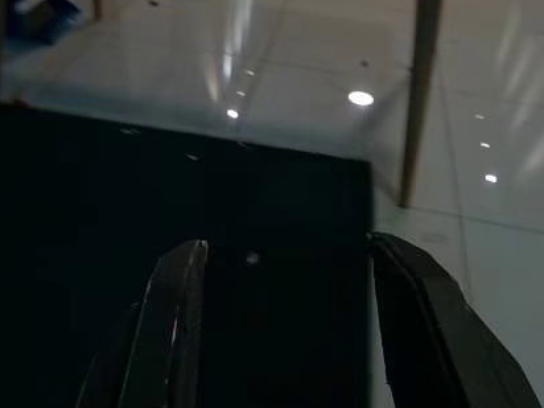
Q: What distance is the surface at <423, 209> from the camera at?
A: approximately 1.257 m
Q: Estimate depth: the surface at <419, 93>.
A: approximately 1.100 m
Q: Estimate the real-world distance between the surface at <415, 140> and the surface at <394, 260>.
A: approximately 1.116 m
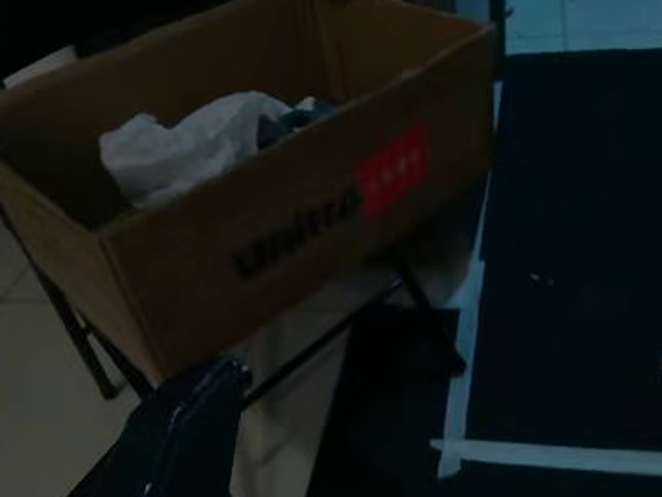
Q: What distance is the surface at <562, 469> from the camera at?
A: approximately 0.927 m
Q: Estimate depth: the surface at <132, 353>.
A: approximately 0.655 m
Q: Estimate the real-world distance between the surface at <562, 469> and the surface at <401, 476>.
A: approximately 0.219 m
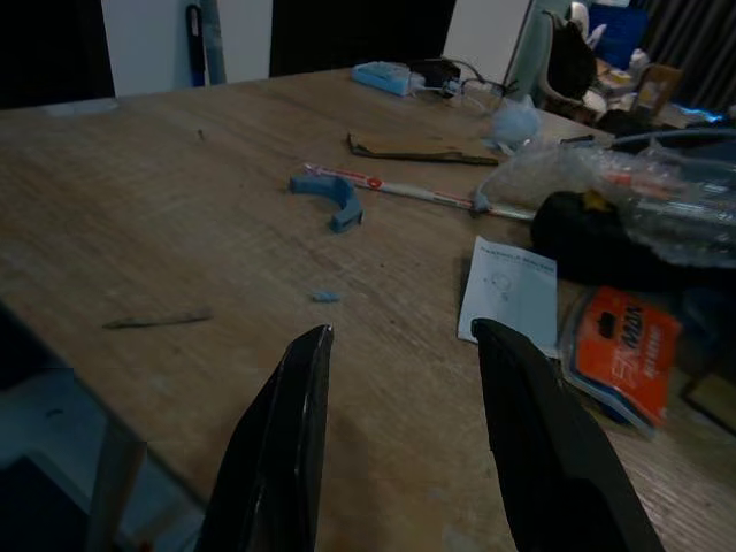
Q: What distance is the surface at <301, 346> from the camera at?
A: approximately 0.100 m
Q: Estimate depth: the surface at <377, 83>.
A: approximately 0.639 m
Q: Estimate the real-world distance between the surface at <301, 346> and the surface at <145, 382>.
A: approximately 0.116 m
